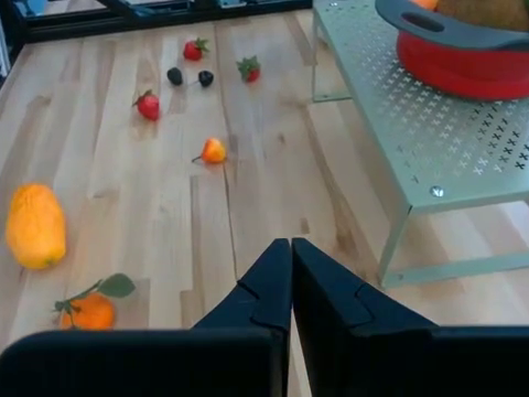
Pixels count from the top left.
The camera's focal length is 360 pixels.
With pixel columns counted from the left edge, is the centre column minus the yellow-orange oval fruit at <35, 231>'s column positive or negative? Positive.
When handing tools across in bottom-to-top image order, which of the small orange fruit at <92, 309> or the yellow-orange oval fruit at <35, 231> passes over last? The yellow-orange oval fruit.
